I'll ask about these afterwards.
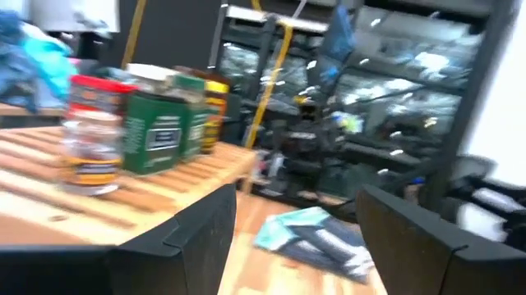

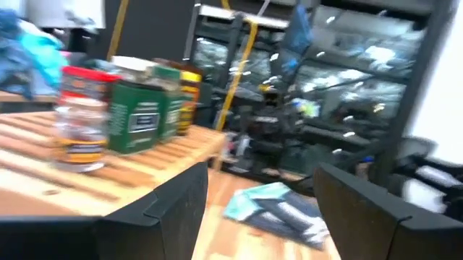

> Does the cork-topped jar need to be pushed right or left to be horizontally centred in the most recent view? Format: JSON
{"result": "right"}
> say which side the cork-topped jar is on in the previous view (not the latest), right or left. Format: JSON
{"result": "left"}
